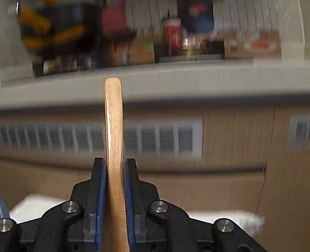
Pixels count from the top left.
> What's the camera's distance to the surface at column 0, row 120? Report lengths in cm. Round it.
49 centimetres
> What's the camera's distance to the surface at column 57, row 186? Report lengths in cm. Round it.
52 centimetres
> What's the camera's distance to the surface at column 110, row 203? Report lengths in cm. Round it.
11 centimetres
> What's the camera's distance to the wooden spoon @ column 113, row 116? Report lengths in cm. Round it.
14 centimetres
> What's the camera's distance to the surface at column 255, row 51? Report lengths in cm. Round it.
85 centimetres
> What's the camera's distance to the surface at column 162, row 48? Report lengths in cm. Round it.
61 centimetres
